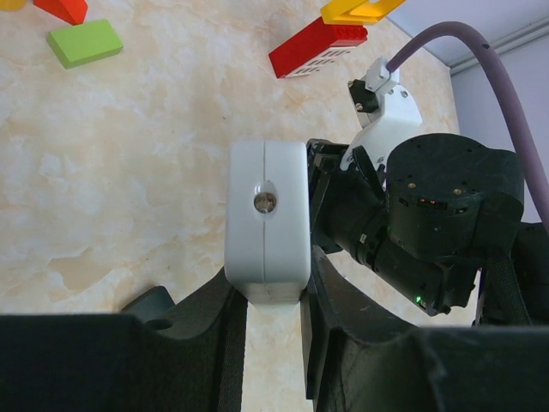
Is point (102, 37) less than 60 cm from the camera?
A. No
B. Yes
B
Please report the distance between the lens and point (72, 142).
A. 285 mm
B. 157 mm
A
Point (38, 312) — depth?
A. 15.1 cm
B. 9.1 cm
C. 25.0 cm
C
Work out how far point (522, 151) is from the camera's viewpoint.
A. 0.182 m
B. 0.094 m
A
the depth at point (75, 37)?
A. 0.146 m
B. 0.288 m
B
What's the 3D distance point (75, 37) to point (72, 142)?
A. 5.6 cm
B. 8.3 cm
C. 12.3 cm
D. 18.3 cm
B
